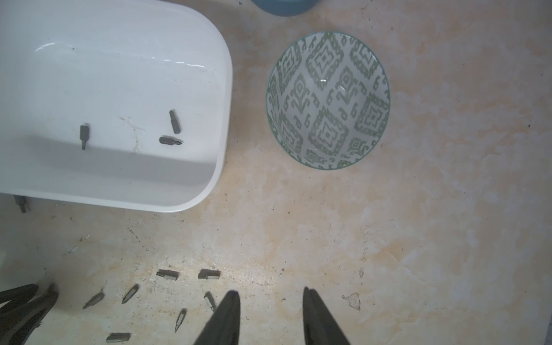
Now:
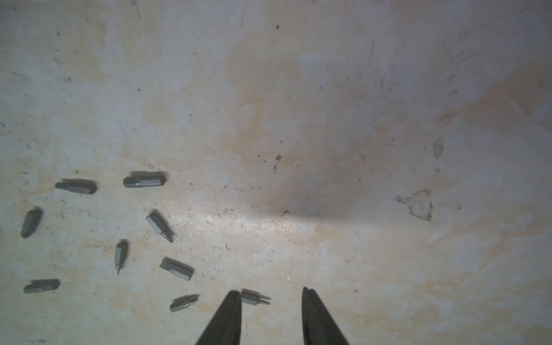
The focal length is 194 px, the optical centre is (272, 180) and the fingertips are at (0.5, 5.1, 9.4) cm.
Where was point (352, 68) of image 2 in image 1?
[321, 233]
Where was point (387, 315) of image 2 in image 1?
out of view
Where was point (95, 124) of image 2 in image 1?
[189, 243]
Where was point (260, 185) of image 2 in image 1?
[271, 283]
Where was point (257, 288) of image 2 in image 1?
out of view
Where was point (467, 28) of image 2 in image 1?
[369, 223]
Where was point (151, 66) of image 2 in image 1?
[226, 220]
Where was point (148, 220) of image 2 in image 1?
[205, 298]
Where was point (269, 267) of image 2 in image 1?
[270, 333]
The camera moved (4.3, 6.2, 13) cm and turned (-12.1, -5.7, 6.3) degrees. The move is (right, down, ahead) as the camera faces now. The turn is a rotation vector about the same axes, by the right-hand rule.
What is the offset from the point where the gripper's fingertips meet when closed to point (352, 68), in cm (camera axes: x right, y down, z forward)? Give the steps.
Same point in image 1: (321, 233)
Lens distortion: small, but non-square pixels can throw off triangulation
Depth ≈ 11.3 cm
Right of the camera ≈ 4.7 cm
Down from the camera ≈ -6.1 cm
Offset = (right, down, depth) − fingertips = (4.7, -6.1, 11.3) − (0.5, 5.1, 9.4) = (4.2, -11.2, 1.9) cm
Is that point where the fingertips would close? no
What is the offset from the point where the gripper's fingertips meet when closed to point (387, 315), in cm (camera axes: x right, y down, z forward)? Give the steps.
Same point in image 1: out of view, so can't triangulate
Depth ≈ 16.0 cm
Right of the camera ≈ 9.5 cm
Down from the camera ≈ 10.4 cm
Offset = (right, down, depth) − fingertips = (9.5, 10.4, 16.0) − (0.5, 5.1, 9.4) = (9.0, 5.3, 6.6) cm
Is that point where the fingertips would close? no
